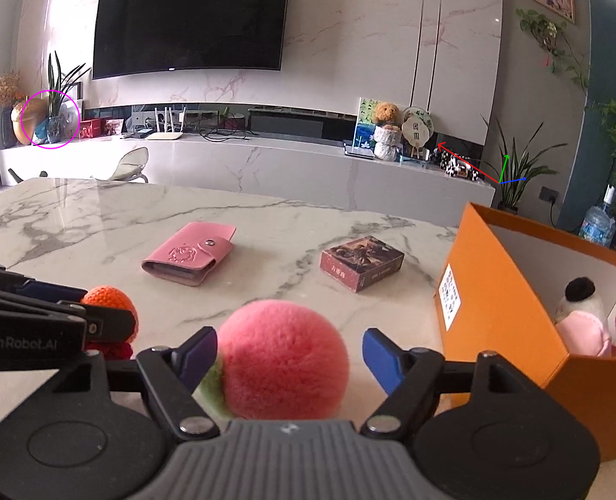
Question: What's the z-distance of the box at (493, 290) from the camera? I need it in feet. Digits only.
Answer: 0.6

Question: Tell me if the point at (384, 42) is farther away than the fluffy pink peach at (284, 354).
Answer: Yes.

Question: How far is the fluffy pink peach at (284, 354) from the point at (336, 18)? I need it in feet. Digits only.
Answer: 5.7

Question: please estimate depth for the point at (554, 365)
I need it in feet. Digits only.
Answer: 0.3

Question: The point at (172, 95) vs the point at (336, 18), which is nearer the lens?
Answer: point at (336, 18)

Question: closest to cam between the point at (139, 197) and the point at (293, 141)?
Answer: point at (139, 197)

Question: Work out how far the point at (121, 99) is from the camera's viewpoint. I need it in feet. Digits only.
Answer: 5.3

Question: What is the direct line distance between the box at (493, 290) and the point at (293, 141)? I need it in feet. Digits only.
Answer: 5.2

